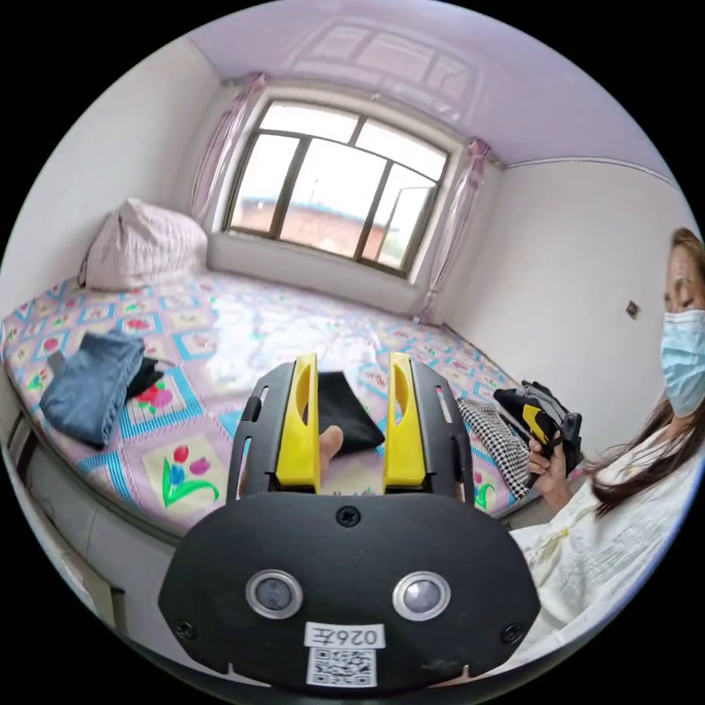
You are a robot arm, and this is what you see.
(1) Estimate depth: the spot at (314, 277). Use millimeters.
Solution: approx. 1681 mm
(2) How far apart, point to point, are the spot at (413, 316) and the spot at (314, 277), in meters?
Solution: approx. 1.028 m
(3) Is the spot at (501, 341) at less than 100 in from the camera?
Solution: yep
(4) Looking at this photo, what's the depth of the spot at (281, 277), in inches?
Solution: approx. 63.9 in
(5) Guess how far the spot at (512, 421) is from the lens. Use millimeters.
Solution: approx. 734 mm
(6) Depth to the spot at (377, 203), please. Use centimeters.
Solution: approx. 163.0 cm
